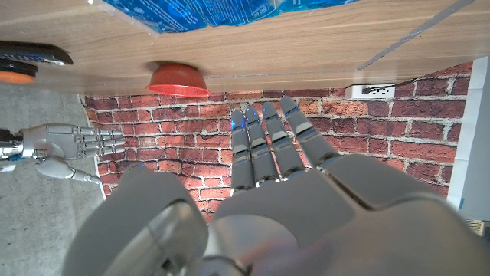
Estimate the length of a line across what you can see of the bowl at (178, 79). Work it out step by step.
True size ≈ 12.2 cm
Opposite edges: (152, 76), (204, 81)
Size in pixels = √((204 − 152)² + (81 − 76)²) = 52 px
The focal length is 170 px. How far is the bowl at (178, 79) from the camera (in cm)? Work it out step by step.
Depth = focal length × true size ÷ size in pixels = 170 × 12.2 ÷ 52 = 39.9 cm
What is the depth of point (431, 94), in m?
0.611
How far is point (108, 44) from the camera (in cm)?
30.7
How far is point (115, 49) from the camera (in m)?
0.330
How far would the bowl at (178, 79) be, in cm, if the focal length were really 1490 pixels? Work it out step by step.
Depth = focal length × true size ÷ size in pixels = 1490 × 12.2 ÷ 52 = 349.6 cm
